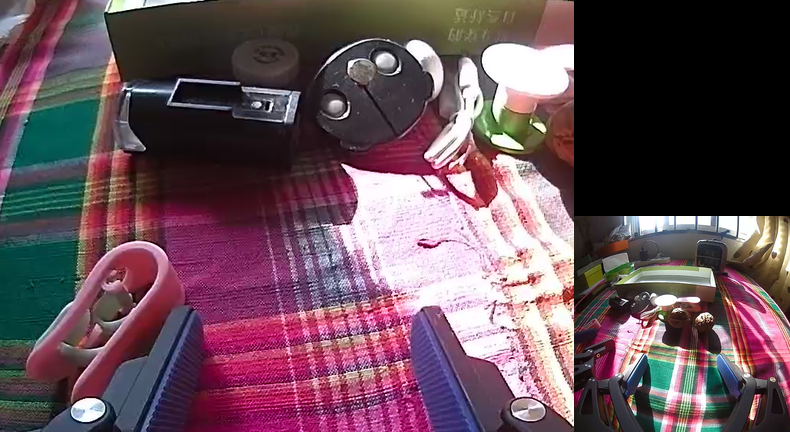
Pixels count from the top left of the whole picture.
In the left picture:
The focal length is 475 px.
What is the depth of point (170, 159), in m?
0.17
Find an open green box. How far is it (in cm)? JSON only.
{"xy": [231, 22], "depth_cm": 18.5}
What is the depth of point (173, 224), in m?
0.15
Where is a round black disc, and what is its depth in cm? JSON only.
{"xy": [373, 96], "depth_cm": 17.0}
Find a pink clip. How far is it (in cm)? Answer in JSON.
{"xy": [111, 321], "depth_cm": 12.4}
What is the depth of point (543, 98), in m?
0.15
